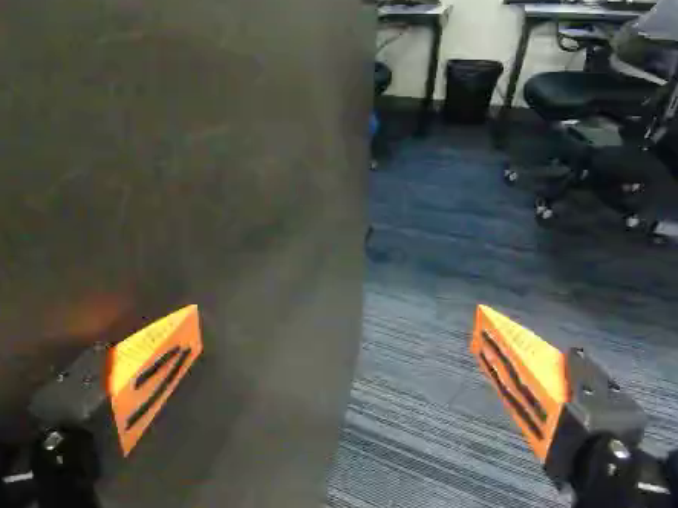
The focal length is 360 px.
1. Tell me if the wastebasket is wider than 0.2 m. Answer yes or no.
Yes.
2. Estimate the camera's range to the wheeled chair. Tell me briefly.
It's about 1.44 m away.
3. Tell me how far it is between the desk and the wastebasket. Tell me briefly.
I get 0.72 m.
4. Ranking the wastebasket and the desk by distance from the camera, which comes out farther? Tell me briefly.
Probably the wastebasket.
